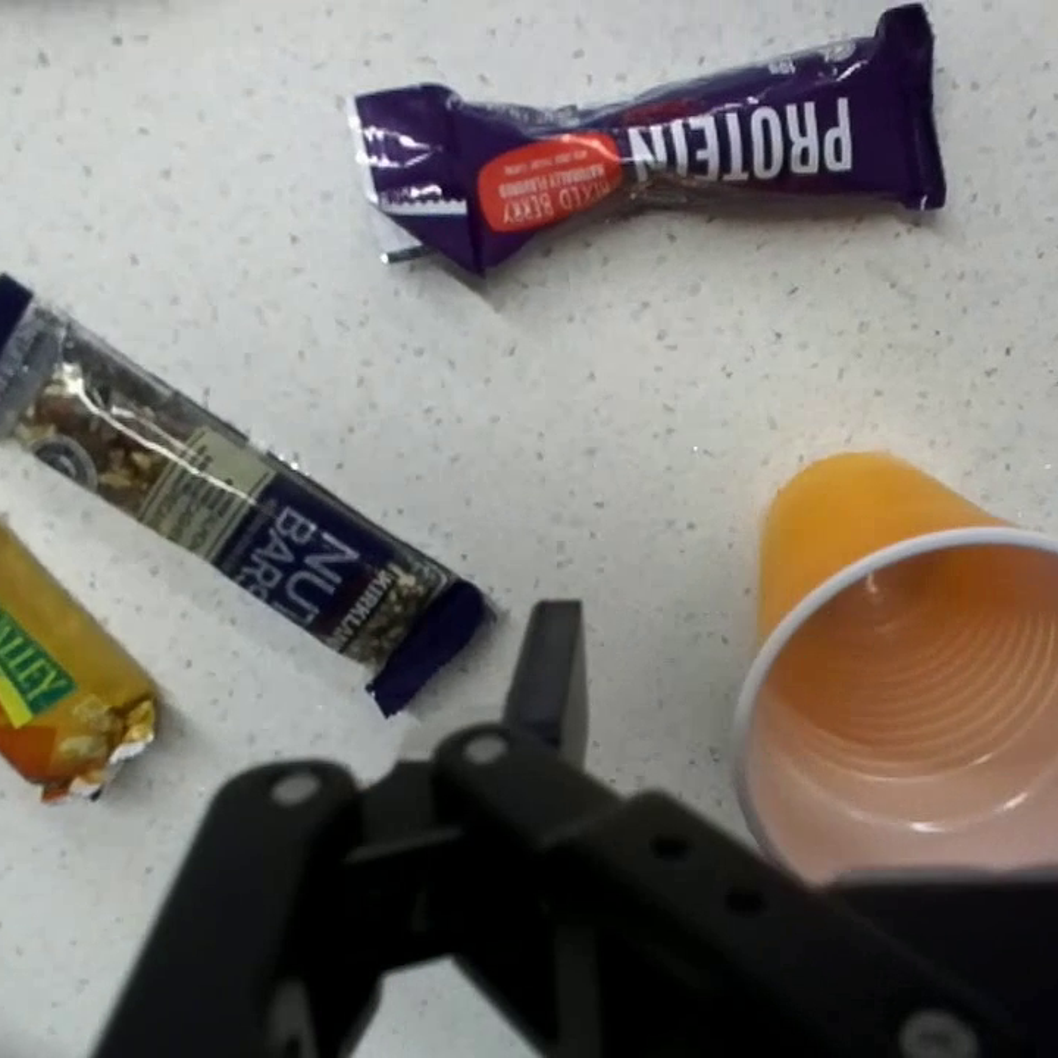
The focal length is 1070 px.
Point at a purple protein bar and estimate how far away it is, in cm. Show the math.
Pixel: (810, 122)
Edge pixels: (369, 197), (932, 105)
Apparent size = sqrt((932 - 369)^2 + (197 - 105)^2) = 570 px
Real size: about 14.3 cm
Depth = focal length * real size / apparent size = 1070 * 14.3 / 570 = 26.8 cm
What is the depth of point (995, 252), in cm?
29.8
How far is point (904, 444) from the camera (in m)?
0.32
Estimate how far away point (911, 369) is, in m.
0.31
